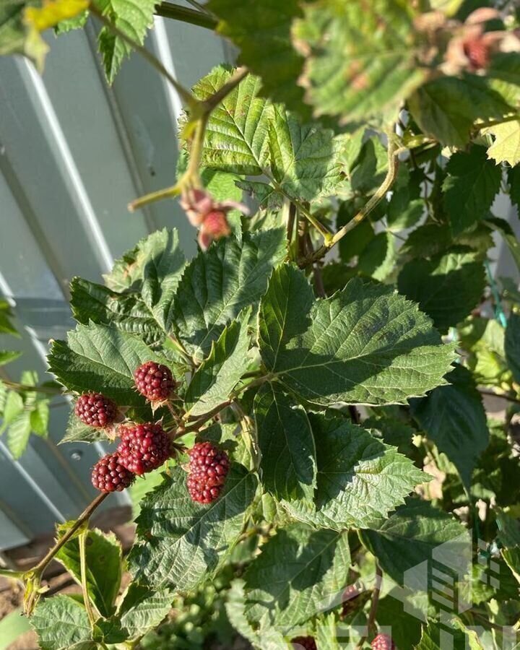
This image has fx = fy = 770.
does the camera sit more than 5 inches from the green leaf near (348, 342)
yes
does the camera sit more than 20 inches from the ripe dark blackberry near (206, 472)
no
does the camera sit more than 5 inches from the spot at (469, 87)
yes
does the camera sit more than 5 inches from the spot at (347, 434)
yes
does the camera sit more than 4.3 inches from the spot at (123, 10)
yes
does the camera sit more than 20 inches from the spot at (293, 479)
no
